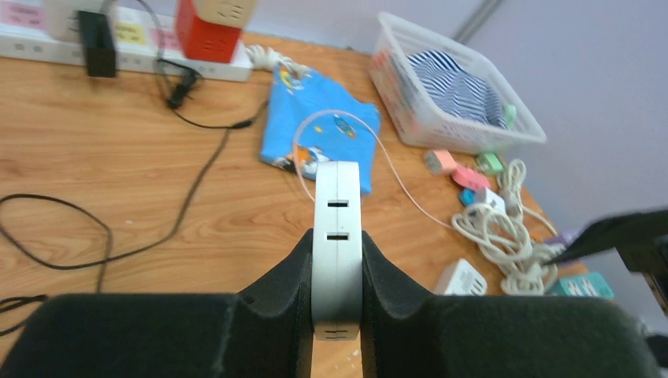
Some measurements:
[request] If a laser pointer's dot moved from the white adapter located at (462, 281) to the white power strip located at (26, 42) on a screen displaying this picture, would it travel left or right?
[reply] Left.
[request] If the robot's leftward approach in the camera view was meant to end in line with the white adapter located at (462, 281), which error did it make, stopped short or overshot?
[reply] Overshot.
[request] If I tell a helper to swap the black plug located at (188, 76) with the white power strip, in which direction would they carry the white power strip across the image, left or right?
[reply] Right.
[request] If the black plug were pushed farther away from the gripper in the camera view, which side of the gripper would it end up on, left or right?
[reply] Left.
